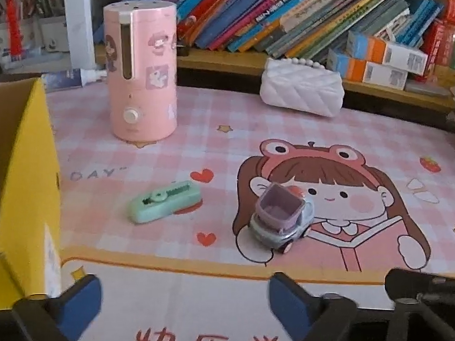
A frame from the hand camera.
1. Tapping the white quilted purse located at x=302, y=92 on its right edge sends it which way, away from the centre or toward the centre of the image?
Toward the centre
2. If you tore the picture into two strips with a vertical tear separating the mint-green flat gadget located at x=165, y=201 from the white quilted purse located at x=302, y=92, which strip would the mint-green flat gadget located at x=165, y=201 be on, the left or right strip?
Left
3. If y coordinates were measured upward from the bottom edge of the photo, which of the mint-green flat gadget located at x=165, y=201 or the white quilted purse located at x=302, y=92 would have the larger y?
The white quilted purse
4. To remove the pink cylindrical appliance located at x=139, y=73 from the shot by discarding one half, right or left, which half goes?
Left
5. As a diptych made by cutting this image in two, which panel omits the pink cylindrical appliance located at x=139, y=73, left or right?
Right
